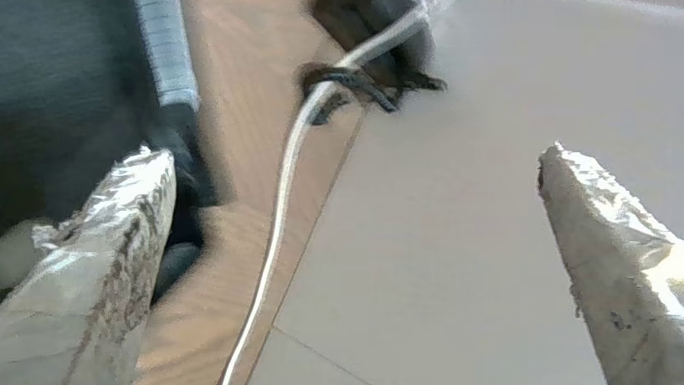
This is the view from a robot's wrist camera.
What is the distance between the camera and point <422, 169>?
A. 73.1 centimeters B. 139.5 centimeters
A. 73.1 centimeters
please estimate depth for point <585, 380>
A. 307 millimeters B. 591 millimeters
B. 591 millimeters
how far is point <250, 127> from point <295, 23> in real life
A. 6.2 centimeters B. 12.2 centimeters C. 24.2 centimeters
B. 12.2 centimeters
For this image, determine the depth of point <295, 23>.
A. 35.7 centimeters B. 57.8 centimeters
B. 57.8 centimeters
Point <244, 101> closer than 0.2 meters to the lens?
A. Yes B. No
B. No
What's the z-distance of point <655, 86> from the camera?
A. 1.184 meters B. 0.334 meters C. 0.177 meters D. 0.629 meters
D. 0.629 meters
